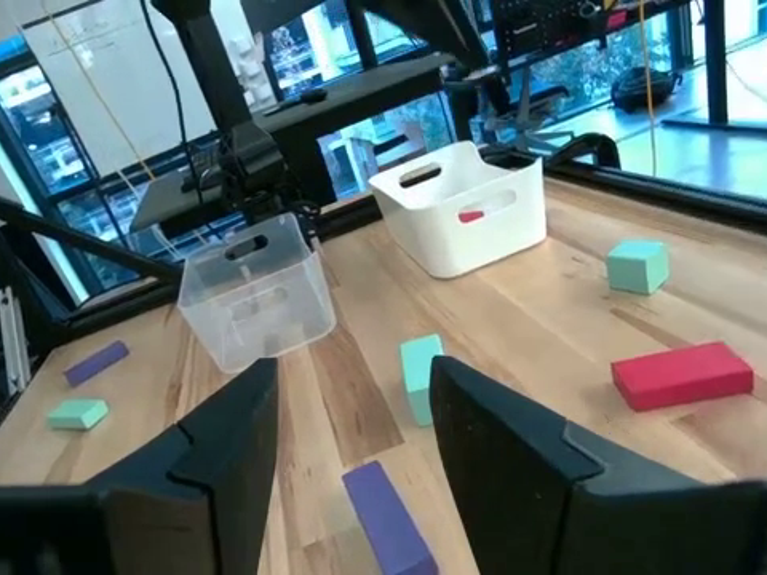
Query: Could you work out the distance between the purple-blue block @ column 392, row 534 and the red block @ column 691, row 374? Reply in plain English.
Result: Roughly 0.189 m.
